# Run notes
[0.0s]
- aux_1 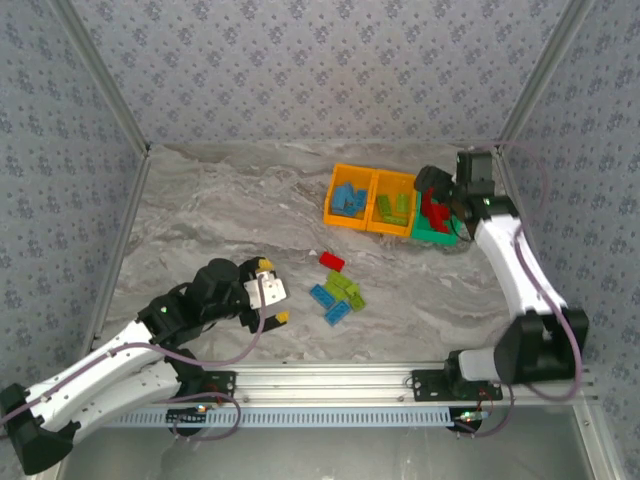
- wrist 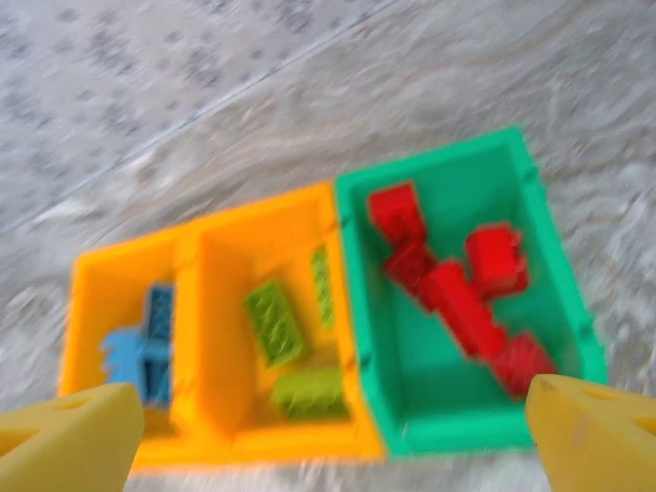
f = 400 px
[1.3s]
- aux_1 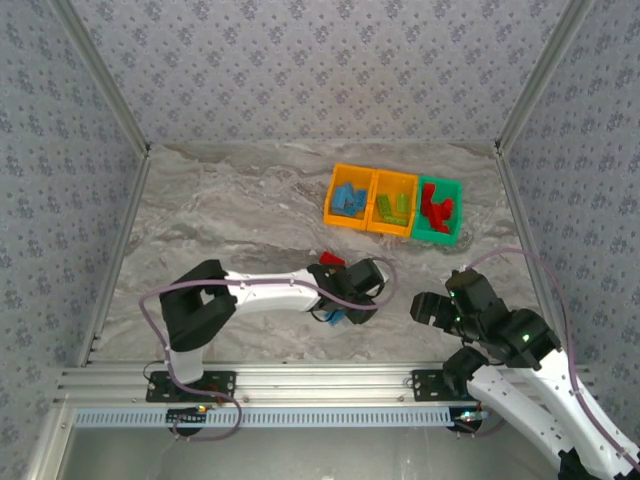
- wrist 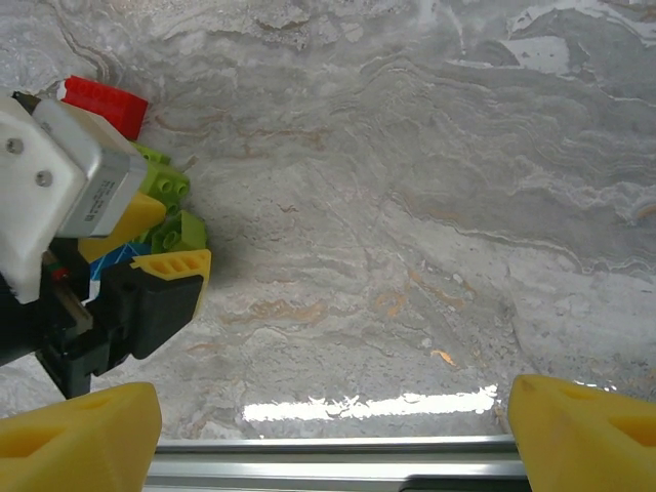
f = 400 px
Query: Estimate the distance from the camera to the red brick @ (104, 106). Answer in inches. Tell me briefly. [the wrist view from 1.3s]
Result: 11.6 inches or so.
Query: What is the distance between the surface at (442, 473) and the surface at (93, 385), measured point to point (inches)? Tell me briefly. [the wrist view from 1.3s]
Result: Roughly 10.6 inches.
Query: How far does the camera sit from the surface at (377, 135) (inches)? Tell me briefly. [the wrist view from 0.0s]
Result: Maybe 14.4 inches.
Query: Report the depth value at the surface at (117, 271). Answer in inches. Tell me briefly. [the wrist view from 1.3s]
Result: Approximately 7.4 inches.
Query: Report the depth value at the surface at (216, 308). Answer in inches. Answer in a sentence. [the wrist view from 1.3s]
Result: The surface at (216, 308) sits about 11.0 inches away.
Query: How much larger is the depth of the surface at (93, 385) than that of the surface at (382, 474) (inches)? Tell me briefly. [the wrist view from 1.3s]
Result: 3.1 inches behind.
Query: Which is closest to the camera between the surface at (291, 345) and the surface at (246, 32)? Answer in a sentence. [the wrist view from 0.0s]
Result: The surface at (291, 345) is closer.
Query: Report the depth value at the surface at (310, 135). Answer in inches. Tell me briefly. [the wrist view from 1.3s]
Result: 10.2 inches from the camera.
